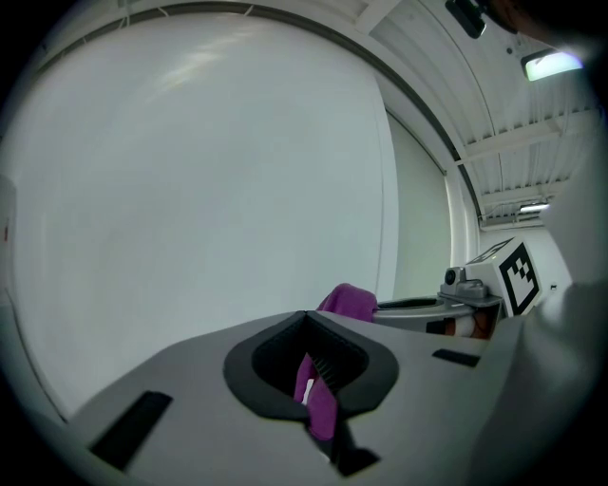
1. So how far away from us is the point at <342, 219> in this picture?
approx. 0.368 metres
2. So how far away from us is the point at <438, 254> in this picture?
approx. 1.034 metres
3. So how far away from us is the point at <378, 284> in this picture?
approx. 0.410 metres
4. So how far away from us is the point at <336, 223> in this picture?
approx. 0.360 metres
